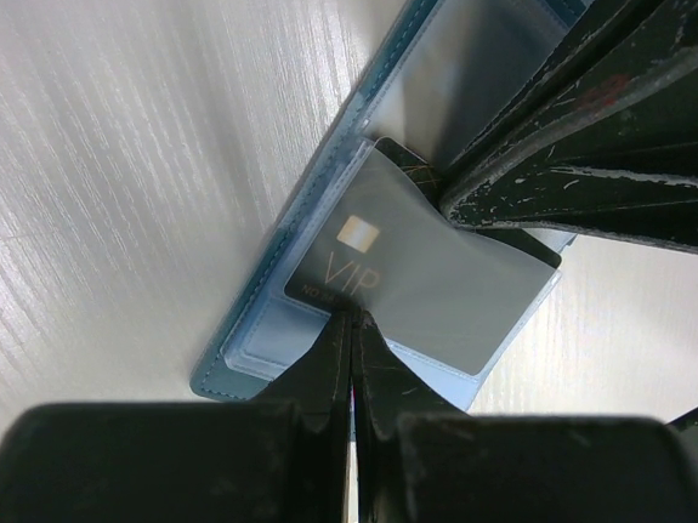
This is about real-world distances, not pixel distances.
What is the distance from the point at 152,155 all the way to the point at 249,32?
38 mm

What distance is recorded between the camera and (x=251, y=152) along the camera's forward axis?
125 millimetres

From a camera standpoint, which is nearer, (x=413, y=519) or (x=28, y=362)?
(x=413, y=519)

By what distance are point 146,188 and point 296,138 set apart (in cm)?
4.1

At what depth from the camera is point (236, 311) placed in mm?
140

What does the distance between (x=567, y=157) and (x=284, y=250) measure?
0.253 feet

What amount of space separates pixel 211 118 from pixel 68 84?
0.031m

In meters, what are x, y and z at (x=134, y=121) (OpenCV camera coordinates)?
(-0.051, -0.033, 0.112)

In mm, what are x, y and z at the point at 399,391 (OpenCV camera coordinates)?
(9, 23, 84)

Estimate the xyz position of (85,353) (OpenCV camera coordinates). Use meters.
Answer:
(-0.073, 0.025, 0.130)

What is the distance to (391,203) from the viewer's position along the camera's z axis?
0.450 ft

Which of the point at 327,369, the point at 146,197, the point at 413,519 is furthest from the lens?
the point at 146,197

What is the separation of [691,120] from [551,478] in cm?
9.3

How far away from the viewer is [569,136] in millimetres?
104

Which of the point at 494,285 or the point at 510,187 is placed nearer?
the point at 510,187

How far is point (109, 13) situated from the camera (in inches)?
4.01

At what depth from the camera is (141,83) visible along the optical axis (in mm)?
109

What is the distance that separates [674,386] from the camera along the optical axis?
0.838 ft

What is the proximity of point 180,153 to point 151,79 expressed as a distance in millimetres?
18

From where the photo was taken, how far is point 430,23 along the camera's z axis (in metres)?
0.126

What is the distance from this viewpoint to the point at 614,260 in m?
0.194

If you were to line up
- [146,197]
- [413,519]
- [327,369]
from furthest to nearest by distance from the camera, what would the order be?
[146,197] > [327,369] > [413,519]

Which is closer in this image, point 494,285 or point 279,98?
point 279,98
